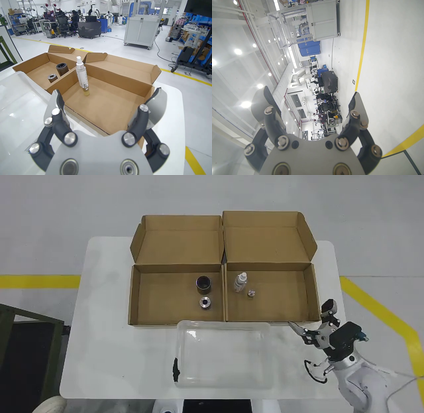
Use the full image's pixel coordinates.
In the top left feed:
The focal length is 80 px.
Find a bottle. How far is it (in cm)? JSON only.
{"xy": [81, 74], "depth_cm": 31.7}
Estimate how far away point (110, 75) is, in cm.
35.8
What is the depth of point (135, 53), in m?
2.313
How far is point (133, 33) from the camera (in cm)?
259.1
